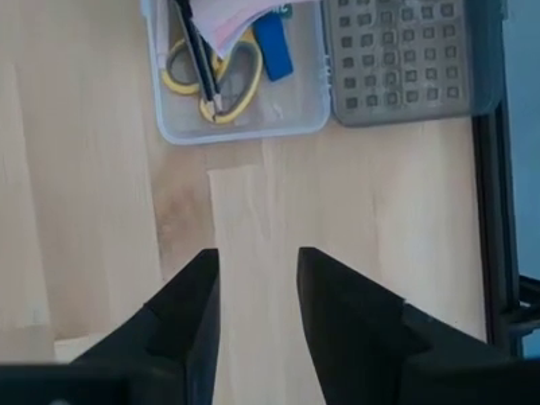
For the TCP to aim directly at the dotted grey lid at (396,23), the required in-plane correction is 14.0 cm to the right and 6.6 cm up.
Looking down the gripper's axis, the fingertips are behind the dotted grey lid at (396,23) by 29.6 cm.
